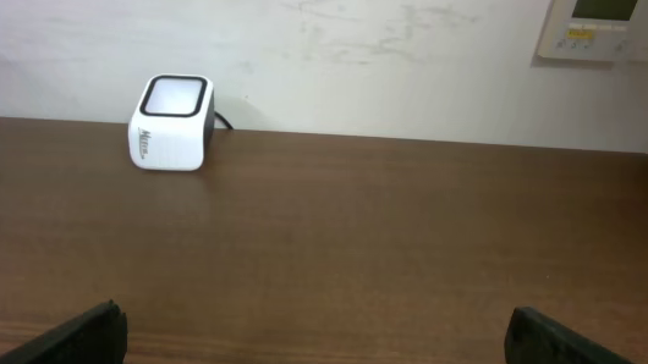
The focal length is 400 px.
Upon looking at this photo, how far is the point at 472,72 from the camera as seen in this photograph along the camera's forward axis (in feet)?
1.921

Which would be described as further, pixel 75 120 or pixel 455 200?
pixel 75 120

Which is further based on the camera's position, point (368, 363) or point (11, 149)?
point (11, 149)

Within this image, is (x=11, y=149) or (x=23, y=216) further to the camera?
(x=11, y=149)

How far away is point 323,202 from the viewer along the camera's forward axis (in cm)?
45.5

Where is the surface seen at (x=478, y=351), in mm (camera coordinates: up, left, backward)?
(-125, -114, -294)

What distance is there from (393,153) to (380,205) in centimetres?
14.9

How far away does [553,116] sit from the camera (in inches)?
24.50

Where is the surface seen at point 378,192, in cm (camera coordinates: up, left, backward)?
(-1.3, -6.5, -48.1)

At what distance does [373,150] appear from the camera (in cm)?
58.7

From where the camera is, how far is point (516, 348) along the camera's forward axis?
0.301 ft

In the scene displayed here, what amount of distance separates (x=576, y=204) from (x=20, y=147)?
0.724 metres

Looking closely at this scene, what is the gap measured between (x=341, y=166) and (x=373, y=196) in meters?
0.077

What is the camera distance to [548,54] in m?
0.566

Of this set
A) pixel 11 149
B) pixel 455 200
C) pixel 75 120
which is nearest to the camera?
pixel 455 200

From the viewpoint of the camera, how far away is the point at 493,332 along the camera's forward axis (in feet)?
1.016

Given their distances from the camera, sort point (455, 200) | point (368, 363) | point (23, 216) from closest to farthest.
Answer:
point (368, 363) < point (23, 216) < point (455, 200)

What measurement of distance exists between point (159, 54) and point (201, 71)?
6.2 centimetres

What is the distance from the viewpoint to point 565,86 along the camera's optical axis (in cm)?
59.7

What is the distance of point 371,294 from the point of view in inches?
13.15

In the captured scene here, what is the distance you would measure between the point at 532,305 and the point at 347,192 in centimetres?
22.2

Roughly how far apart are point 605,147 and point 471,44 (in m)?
0.297

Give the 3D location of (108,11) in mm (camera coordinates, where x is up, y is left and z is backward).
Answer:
(235, 297, -534)
